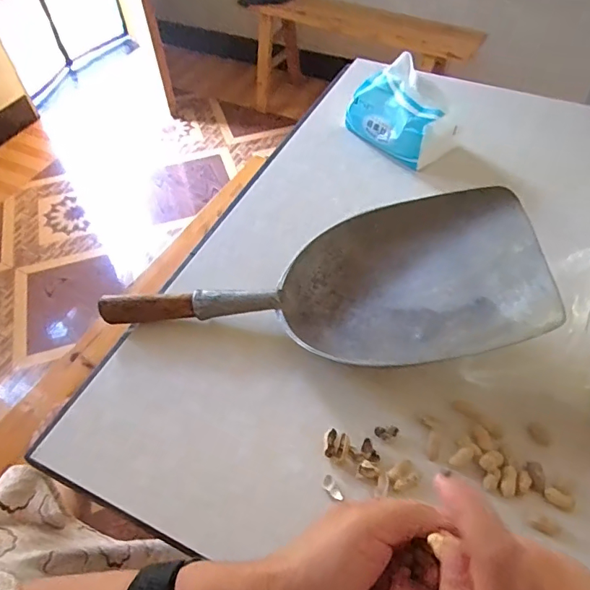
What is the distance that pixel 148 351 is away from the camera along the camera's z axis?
454mm

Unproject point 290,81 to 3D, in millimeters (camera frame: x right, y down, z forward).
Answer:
(-17, -859, 1896)

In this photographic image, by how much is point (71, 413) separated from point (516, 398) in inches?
16.17

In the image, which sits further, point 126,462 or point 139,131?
point 139,131

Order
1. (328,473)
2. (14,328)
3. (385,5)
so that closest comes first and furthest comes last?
(328,473)
(14,328)
(385,5)

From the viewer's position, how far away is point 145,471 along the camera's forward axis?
1.290ft

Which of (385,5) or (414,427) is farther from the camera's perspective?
(385,5)

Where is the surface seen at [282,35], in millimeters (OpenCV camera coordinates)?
(-44, -950, 1725)

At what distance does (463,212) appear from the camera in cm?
47.3

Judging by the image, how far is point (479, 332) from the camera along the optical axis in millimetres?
411

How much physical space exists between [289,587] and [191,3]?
6.199 feet

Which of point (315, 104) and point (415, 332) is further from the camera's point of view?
point (315, 104)

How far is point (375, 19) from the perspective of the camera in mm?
1547

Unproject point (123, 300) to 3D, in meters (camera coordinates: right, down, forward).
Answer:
(-0.172, 0.006, 0.466)

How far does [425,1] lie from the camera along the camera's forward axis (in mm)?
1735

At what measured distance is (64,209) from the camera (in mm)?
1572

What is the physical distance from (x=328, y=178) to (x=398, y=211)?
0.524 ft

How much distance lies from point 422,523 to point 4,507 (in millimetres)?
348

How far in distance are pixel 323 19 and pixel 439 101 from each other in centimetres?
124.2

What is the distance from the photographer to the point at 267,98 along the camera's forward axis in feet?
6.206

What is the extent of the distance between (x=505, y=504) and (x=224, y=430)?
0.243m

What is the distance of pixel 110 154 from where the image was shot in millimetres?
2156

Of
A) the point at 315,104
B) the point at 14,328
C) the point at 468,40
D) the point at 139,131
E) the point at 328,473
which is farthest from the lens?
the point at 139,131
